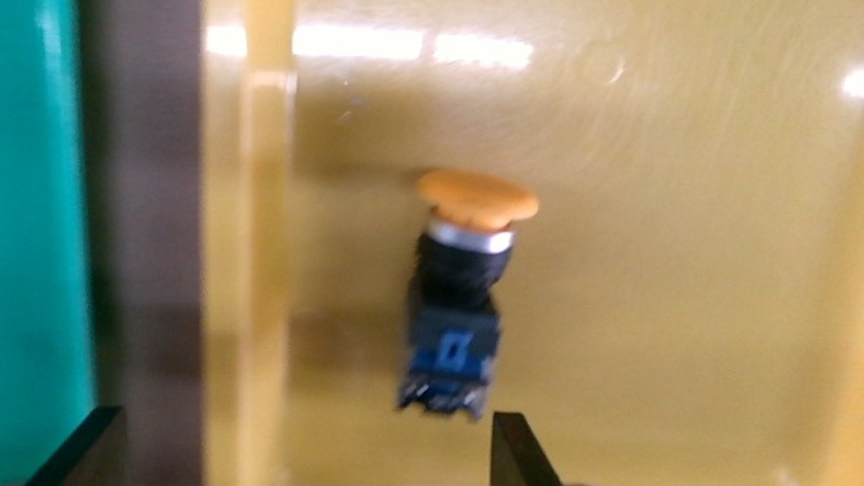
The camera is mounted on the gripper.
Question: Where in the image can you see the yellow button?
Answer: (x=463, y=293)

